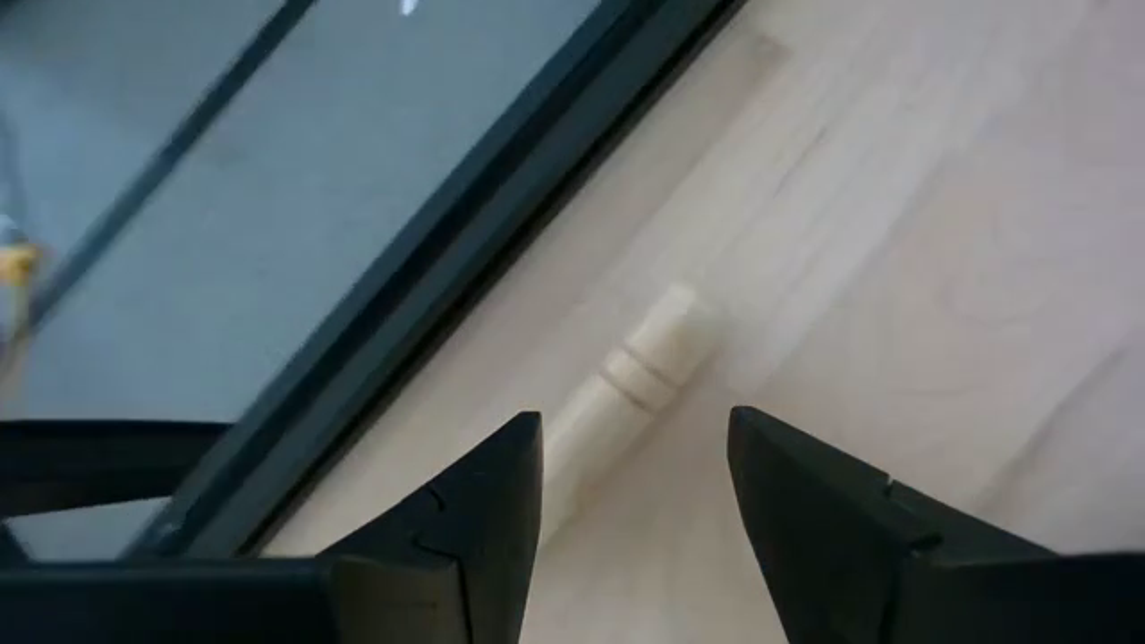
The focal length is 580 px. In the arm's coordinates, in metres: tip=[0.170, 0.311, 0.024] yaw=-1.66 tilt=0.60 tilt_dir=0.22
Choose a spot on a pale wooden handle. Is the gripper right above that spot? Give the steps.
Pale wooden handle: pixel (625, 387)
Spot straight below the gripper: (645, 433)
Offset right in the image ≈ -0.004 m
Offset up in the image ≈ 0.011 m
Image right, in the arm's axes = (cos(yaw), sin(yaw)) = (cos(-1.66), sin(-1.66)) = (-0.089, -0.996)
Image up, in the arm's axes = (-sin(yaw), cos(yaw)) = (0.996, -0.089)
Move = offset right × image right + offset up × image up = -0.004 × (-0.089, -0.996) + 0.011 × (0.996, -0.089) = (0.011, 0.003) m
Goal = tip + move = (0.170, 0.311) + (0.011, 0.003) = (0.181, 0.314) m
Distance to move = √(0.011² + 0.003²) = 0.011 m
Lined up (within 0.02 m)? 0.011 < 0.02, so yes
